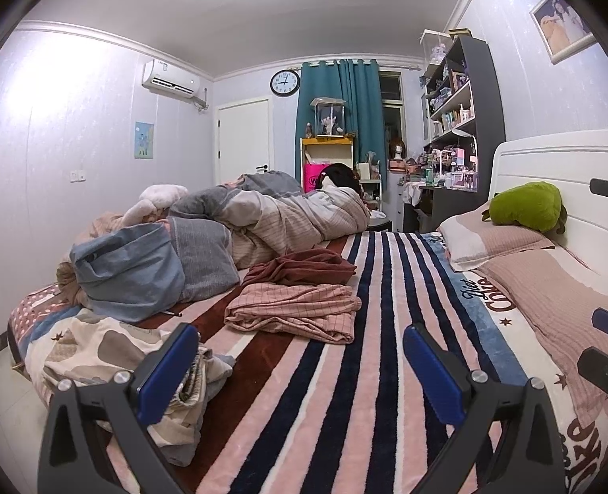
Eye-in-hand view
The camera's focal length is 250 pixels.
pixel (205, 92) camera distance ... 2.89 meters
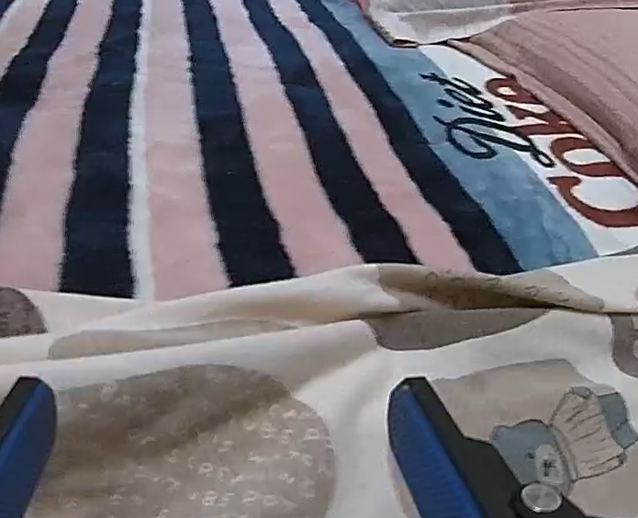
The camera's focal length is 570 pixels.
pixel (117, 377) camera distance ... 0.15 meters
